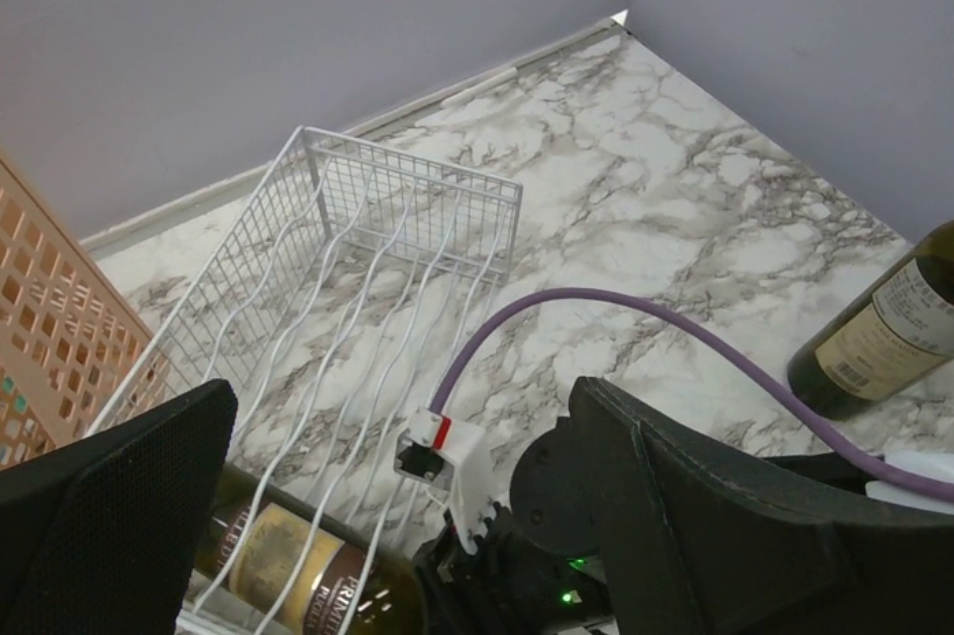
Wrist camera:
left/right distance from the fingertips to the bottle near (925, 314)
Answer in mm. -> 341 mm to the right
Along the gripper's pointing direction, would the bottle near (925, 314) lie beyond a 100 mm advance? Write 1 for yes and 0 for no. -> 1
